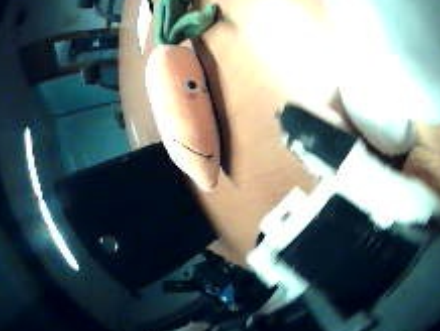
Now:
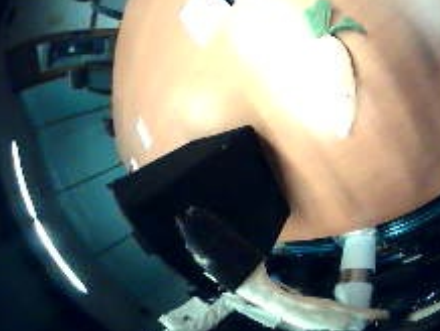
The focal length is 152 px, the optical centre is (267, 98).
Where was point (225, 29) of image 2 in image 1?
[149, 39]
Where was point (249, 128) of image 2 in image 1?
[161, 144]
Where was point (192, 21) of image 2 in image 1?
[140, 30]
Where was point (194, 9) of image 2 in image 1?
[141, 18]
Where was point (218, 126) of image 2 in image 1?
[157, 134]
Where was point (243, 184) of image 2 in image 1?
[143, 197]
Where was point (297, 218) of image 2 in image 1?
[224, 244]
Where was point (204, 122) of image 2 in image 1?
[151, 128]
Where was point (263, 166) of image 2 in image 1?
[175, 185]
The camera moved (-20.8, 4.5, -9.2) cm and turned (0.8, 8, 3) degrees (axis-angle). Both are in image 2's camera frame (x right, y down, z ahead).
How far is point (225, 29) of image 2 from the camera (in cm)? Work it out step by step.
Match in image 1: (149, 39)
Lens distortion: too large to triangulate
Depth: about 32.4 cm
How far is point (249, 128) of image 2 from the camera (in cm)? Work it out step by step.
Match in image 1: (161, 144)
Lens distortion: too large to triangulate
Depth: about 33.0 cm
